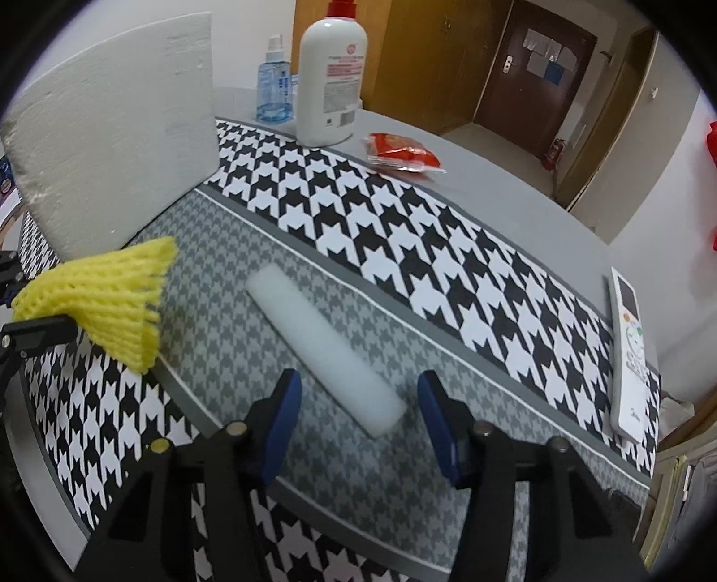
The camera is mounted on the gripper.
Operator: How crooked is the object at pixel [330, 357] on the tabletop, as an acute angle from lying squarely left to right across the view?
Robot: Approximately 47 degrees.
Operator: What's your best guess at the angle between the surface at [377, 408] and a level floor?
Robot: Approximately 11 degrees.
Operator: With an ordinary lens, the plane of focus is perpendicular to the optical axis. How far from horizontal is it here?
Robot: Approximately 36 degrees.
